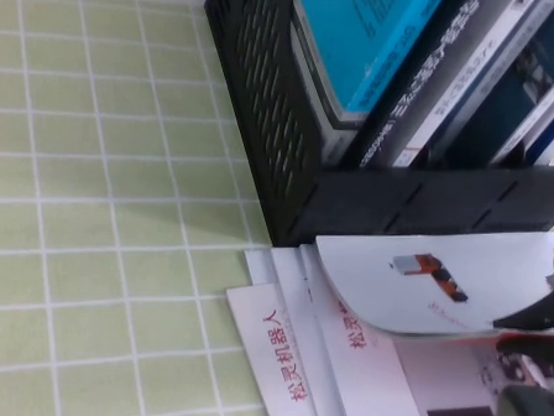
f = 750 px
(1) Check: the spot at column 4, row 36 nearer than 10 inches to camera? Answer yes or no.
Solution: No.
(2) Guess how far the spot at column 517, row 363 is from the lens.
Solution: Around 21.7 inches.
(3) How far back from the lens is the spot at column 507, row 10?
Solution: Around 16.1 inches.
